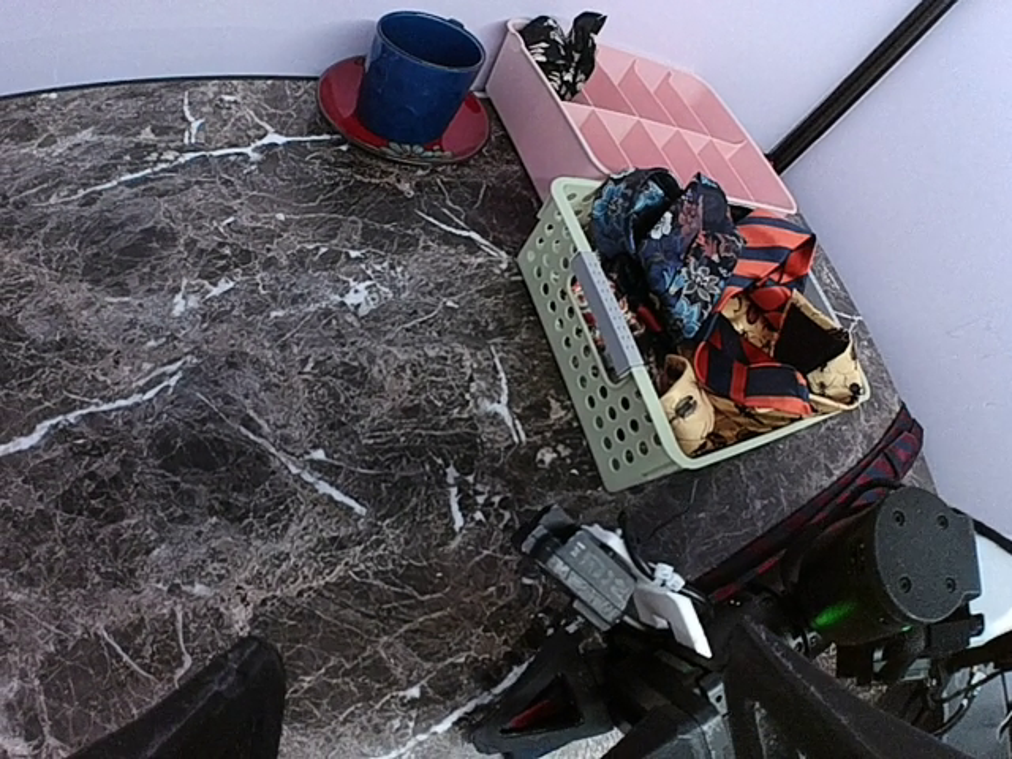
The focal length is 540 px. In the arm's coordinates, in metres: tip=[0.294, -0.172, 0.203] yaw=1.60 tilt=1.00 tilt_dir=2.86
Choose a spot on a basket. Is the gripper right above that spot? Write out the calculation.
Basket: pixel (634, 446)
Going straight down, the gripper lands at: (346, 658)
Error right in the picture ≈ 0.153 m
Error up in the picture ≈ 0.123 m
Picture right, in the arm's axes = (cos(yaw), sin(yaw)) = (cos(1.60), sin(1.60)) = (-0.029, 1.000)
Picture up, in the arm's axes = (-sin(yaw), cos(yaw)) = (-1.000, -0.029)
Move = error right × picture right + error up × picture up = 0.153 × (-0.029, 1.000) + 0.123 × (-1.000, -0.029) = (-0.127, 0.149) m
Target = tip + move = (0.294, -0.172) + (-0.127, 0.149) = (0.167, -0.023) m
Length of the move = √((-0.127)² + 0.149²) = 0.196 m
Lined up (within 0.02 m)? 0.196 ≥ 0.02, so no
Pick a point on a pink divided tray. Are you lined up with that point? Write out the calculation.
Pink divided tray: pixel (566, 135)
Going straight down, the gripper lands at: (346, 658)
Error right in the picture ≈ 0.115 m
Error up in the picture ≈ 0.369 m
Picture right, in the arm's axes = (cos(yaw), sin(yaw)) = (cos(1.60), sin(1.60)) = (-0.029, 1.000)
Picture up, in the arm's axes = (-sin(yaw), cos(yaw)) = (-1.000, -0.029)
Move = error right × picture right + error up × picture up = 0.115 × (-0.029, 1.000) + 0.369 × (-1.000, -0.029) = (-0.372, 0.104) m
Target = tip + move = (0.294, -0.172) + (-0.372, 0.104) = (-0.078, -0.068) m
Length of the move = √((-0.372)² + 0.104²) = 0.386 m
Lined up (within 0.02 m)? 0.386 ≥ 0.02, so no
